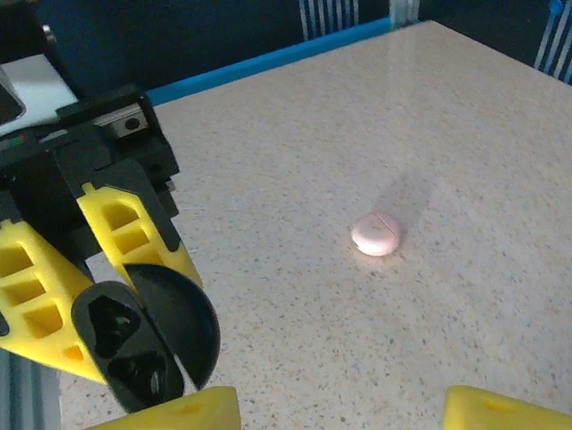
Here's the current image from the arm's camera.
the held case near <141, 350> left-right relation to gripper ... left
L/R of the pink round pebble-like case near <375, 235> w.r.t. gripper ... right
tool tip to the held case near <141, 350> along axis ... 4 centimetres
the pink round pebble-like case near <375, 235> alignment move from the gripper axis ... right: 4 centimetres, down: 8 centimetres
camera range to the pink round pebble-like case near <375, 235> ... 39 centimetres
